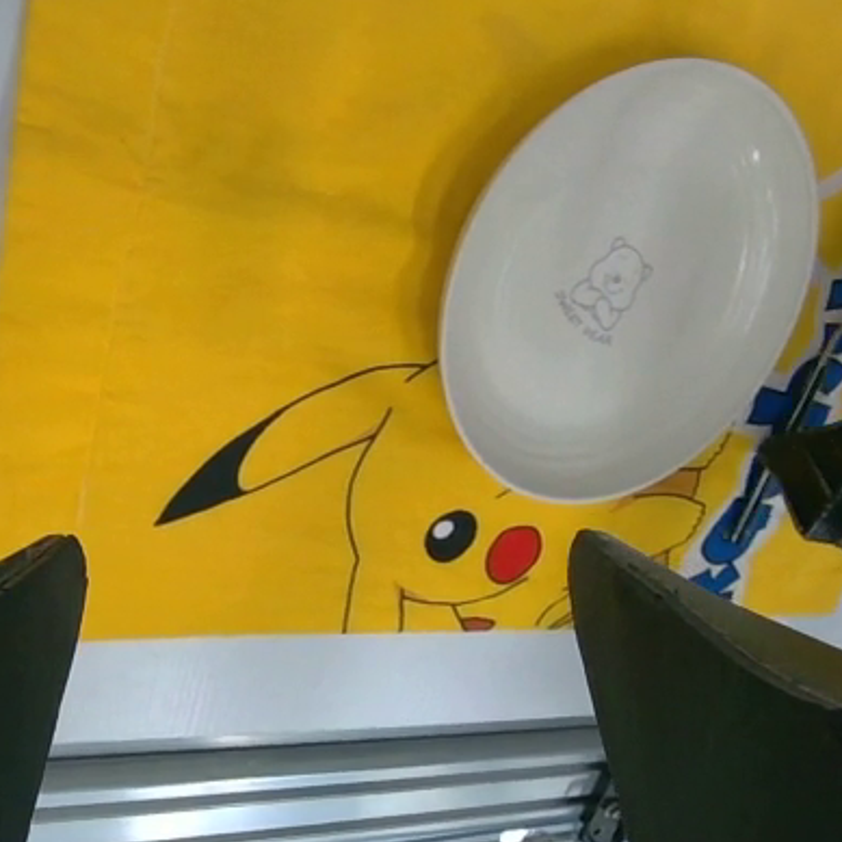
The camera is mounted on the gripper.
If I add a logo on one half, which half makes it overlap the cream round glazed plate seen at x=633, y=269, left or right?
right
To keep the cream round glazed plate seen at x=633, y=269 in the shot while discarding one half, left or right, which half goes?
left
